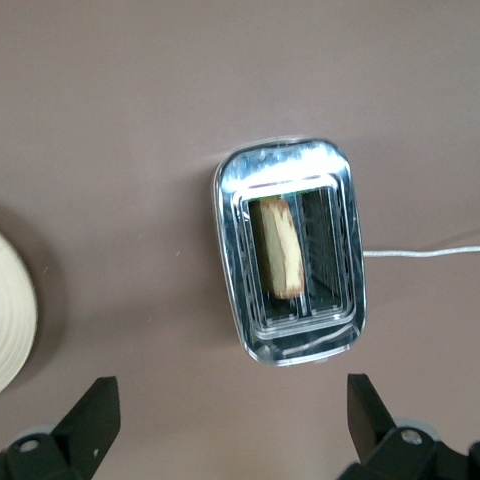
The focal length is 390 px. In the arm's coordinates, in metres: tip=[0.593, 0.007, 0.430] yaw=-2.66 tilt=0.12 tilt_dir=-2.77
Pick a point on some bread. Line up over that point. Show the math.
Bread: at (280, 260)
Where the gripper would land: (216, 244)
Error right in the image: about 0.066 m
Error up in the image: about 0.005 m, ignoring height (the point only appears below the landing spot because of the viewpoint)
Image right, in the arm's axes = (cos(yaw), sin(yaw)) = (cos(-2.66), sin(-2.66)) = (-0.886, -0.463)
Image up, in the arm's axes = (-sin(yaw), cos(yaw)) = (0.463, -0.886)
Move = error right * image right + error up * image up = 0.066 * (-0.886, -0.463) + 0.005 * (0.463, -0.886) = (-0.056, -0.035) m
Goal = tip + move = (0.593, 0.007) + (-0.056, -0.035) = (0.537, -0.028) m
Distance to move = sqrt((-0.056)^2 + (-0.035)^2) = 0.066 m
Lined up before moving (within 0.02 m)? 0.066 >= 0.02, so no
